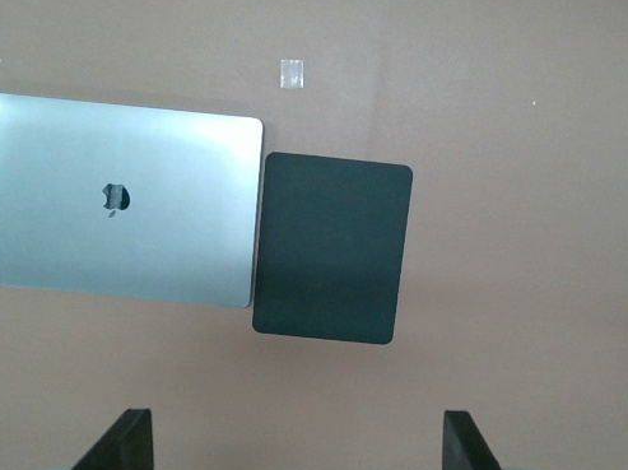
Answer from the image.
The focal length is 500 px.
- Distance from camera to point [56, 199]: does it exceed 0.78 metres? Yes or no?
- no
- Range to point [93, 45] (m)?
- 0.531 metres
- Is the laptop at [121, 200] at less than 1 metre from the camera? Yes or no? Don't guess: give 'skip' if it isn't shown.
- yes
